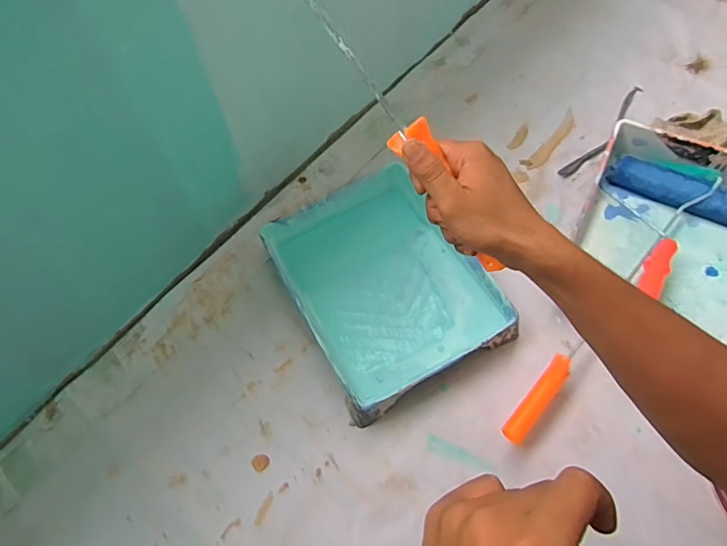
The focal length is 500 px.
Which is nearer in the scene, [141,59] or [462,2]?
[141,59]

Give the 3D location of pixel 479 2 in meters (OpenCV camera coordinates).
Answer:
(0.250, -0.581, 1.076)

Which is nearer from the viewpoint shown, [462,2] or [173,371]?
[173,371]

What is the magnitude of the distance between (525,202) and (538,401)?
36.6 cm

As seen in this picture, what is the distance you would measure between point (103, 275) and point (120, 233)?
0.074 m

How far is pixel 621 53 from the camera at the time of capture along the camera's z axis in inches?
39.91

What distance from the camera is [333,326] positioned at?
0.756 m

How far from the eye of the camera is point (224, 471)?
69.3cm

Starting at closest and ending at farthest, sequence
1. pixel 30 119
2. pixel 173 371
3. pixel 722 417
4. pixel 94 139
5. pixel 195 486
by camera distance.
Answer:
pixel 722 417 → pixel 30 119 → pixel 94 139 → pixel 195 486 → pixel 173 371

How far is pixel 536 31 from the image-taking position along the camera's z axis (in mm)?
1057

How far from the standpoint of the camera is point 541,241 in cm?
35.6

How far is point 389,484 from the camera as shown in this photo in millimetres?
672

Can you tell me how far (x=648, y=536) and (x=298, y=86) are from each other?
791 mm

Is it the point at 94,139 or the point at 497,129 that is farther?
the point at 497,129

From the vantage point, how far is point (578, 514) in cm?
21.8

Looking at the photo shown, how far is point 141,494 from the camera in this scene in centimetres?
68.4

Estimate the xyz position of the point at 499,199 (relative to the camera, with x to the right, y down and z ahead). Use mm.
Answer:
(98, -53, 361)

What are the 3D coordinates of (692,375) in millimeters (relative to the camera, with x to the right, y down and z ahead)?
(223, 70, 338)

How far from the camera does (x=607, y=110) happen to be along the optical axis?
0.942m

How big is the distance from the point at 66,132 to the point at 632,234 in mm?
791

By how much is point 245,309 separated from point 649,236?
0.642 m

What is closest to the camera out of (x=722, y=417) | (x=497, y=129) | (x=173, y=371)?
(x=722, y=417)

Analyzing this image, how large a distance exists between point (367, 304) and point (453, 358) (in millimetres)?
158
